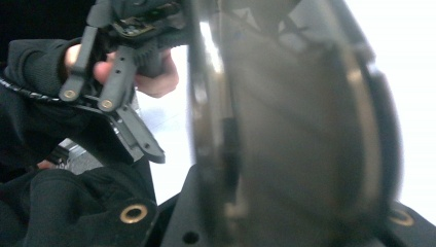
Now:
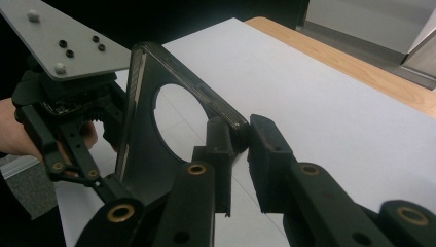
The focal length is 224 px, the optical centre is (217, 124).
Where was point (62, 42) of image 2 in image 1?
out of view
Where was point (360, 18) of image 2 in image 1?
out of view
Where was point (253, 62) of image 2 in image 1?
out of view
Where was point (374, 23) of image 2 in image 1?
out of view
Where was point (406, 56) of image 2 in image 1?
out of view
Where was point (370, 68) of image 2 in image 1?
out of view
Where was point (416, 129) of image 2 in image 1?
out of view
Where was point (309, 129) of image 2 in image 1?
out of view
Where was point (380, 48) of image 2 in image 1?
out of view
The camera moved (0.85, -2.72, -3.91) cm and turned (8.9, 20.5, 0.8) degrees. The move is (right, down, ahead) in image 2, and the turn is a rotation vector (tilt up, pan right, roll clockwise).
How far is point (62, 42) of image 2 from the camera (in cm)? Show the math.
In image 1: out of view, so can't triangulate
Estimated depth ~ 14.6 cm
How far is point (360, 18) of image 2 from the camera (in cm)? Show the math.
In image 1: out of view, so can't triangulate
Estimated depth ~ 153.0 cm
